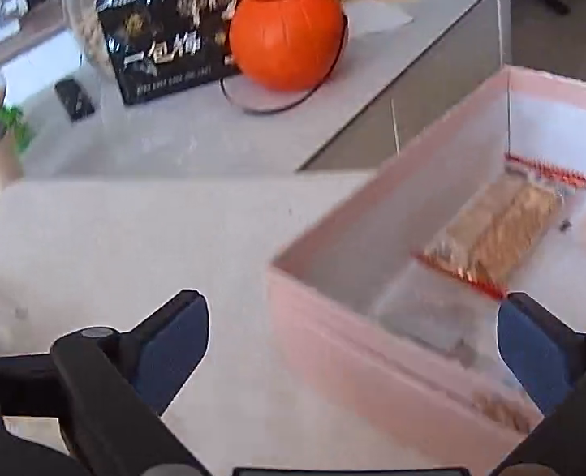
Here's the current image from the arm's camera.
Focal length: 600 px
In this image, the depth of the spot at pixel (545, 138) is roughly 330 millimetres.
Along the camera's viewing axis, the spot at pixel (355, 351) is 223 millimetres out.
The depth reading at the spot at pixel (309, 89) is 757 millimetres.
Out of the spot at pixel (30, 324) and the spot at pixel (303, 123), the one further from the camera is the spot at pixel (303, 123).
